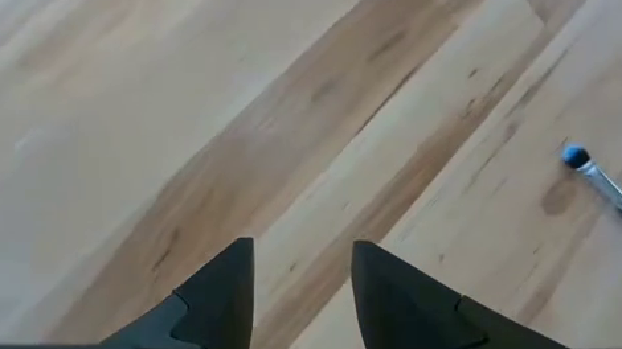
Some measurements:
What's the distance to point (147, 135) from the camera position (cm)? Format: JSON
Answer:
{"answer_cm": 16.6}
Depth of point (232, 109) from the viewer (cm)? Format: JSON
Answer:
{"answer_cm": 18.0}
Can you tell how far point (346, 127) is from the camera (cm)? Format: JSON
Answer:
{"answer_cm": 20.1}
